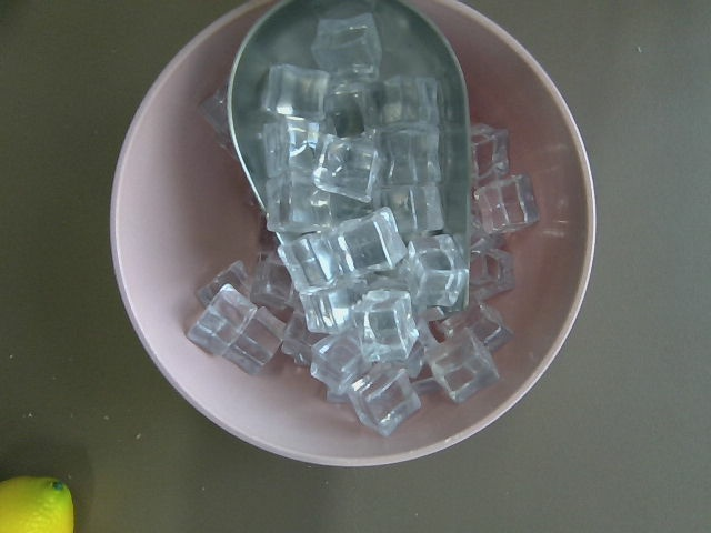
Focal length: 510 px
Q: Please tell me the depth of the point at [88, 59] as seen from the camera.
A: 32.2 cm
Q: Camera-to-point at [283, 448] range?
A: 21.4 cm
Q: Tell me how far into the scene the point at [109, 458] sits, measured from the camera.
A: 32.5 cm
Q: Which lies at the greater depth: the point at [379, 96] or the point at [177, 443]?
A: The point at [177, 443]
